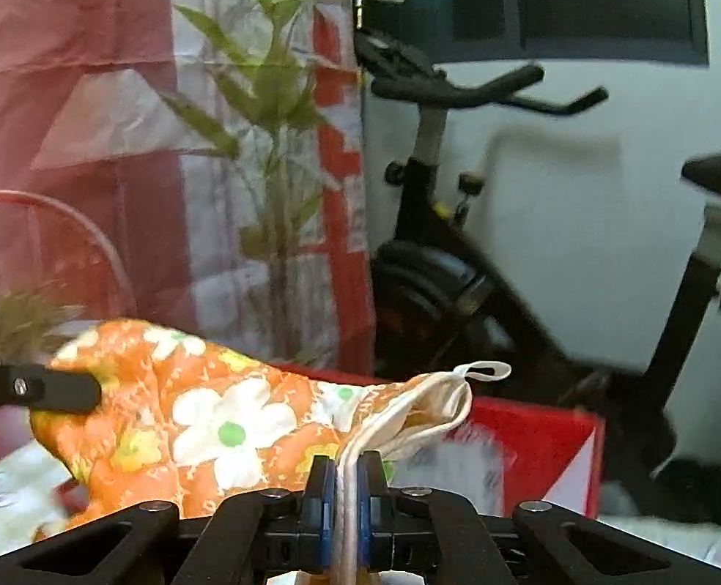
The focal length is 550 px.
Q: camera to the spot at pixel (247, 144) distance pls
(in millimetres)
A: Around 829 millimetres.
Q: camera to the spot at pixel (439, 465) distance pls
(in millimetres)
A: Around 417 millimetres.
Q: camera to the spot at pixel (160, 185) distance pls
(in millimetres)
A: Around 723 millimetres.
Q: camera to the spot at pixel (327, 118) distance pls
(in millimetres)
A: Around 944 millimetres.
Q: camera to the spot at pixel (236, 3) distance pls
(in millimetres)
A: Around 758 millimetres.
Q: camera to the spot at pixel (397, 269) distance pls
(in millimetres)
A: Around 1156 millimetres.
